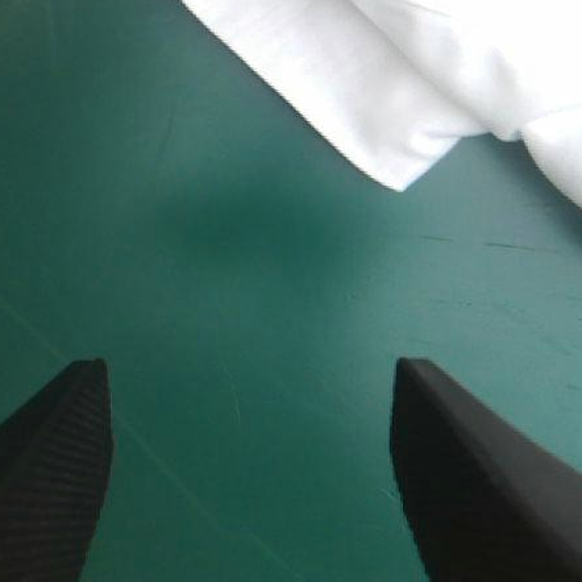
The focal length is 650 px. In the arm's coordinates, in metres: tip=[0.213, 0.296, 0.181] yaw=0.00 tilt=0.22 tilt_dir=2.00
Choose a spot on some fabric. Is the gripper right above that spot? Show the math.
Fabric: pixel (407, 52)
Spot straight below the gripper: (269, 286)
Error right in the image ≈ 0.037 m
Error up in the image ≈ 0.074 m
Image right, in the arm's axes = (cos(yaw), sin(yaw)) = (cos(0.00), sin(0.00)) = (1.000, 0.000)
Image up, in the arm's axes = (-sin(yaw), cos(yaw)) = (0.000, 1.000)
Move = error right × image right + error up × image up = 0.037 × (1.000, 0.000) + 0.074 × (0.000, 1.000) = (0.037, 0.074) m
Goal = tip + move = (0.213, 0.296) + (0.037, 0.074) = (0.250, 0.370) m
Length of the move = √(0.037² + 0.074²) = 0.083 m
Lined up (within 0.02 m)? 0.083 ≥ 0.02, so no
